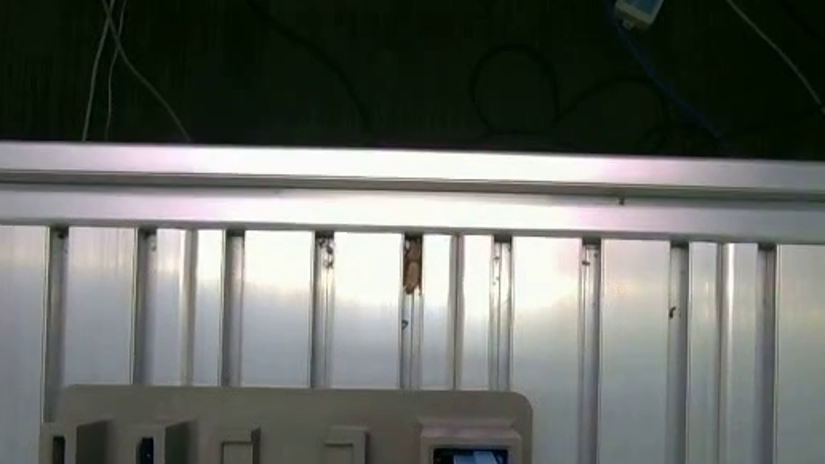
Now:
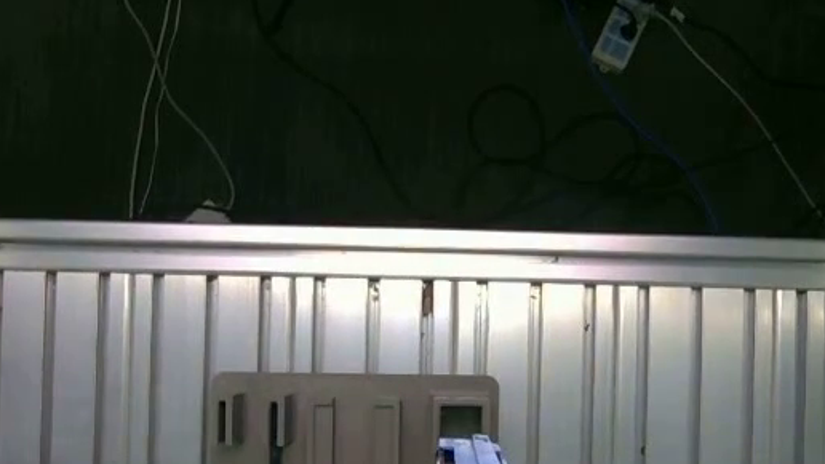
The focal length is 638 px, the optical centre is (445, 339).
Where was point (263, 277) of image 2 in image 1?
[142, 230]
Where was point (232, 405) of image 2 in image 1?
[77, 443]
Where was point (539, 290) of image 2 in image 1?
[596, 251]
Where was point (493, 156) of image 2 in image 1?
[499, 125]
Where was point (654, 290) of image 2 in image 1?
[784, 251]
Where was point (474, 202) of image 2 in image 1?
hidden
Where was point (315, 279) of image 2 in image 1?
[228, 232]
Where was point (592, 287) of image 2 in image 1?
[683, 246]
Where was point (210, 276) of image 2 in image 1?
[55, 227]
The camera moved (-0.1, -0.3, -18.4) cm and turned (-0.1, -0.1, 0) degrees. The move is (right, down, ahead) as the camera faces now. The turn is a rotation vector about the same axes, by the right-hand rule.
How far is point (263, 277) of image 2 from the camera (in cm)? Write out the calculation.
Match in image 1: (142, 230)
Lens distortion: small
Without the rotation = (142, 230) rotated by (0.1, 0.1, 0) degrees = (143, 229)
Disparity in x = 143 − 263 = -120 px
Pixels from centre = 143 − 445 = -302 px
Depth = (focal length × move right − pixels from centre × move ahead) ÷ disparity = (638 × (-0.1) − (-302) × (-18.4)) ÷ (-120) = (-63.8 − 5556.8) ÷ (-120) = -5620.6 ÷ (-120) = 46.8 cm
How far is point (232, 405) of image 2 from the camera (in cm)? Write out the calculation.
Match in image 1: (77, 443)
Lens distortion: small
Without the rotation = (77, 443) rotated by (0.1, 0.1, 0) degrees = (79, 442)
Disparity in x = 79 − 232 = -153 px
Pixels from centre = 79 − 445 = -366 px
Depth = (focal length × move right − pixels from centre × move ahead) ÷ disparity = (638 × (-0.1) − (-366) × (-18.4)) ÷ (-153) = (-63.8 − 6734.4) ÷ (-153) = -6798.2 ÷ (-153) = 44.4 cm
